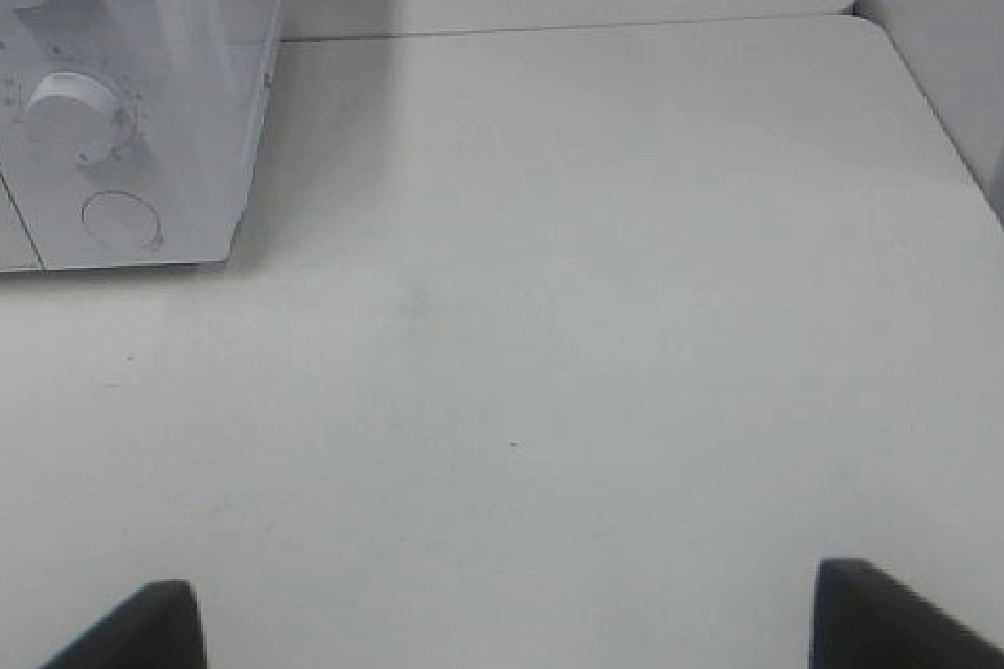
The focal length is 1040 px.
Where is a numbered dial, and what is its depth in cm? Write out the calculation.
Location: (80, 124)
Endpoints: (30, 98), (122, 144)
Span in the image = sqrt((122 - 30)^2 + (144 - 98)^2) = 103 px
Real span ≈ 4.2 cm
Distance = focal length * real span / span in the image = 1040 * 4.2 / 103 = 42.4 cm
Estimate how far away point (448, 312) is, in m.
0.517
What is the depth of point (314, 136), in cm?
61.3
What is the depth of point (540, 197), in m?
0.580
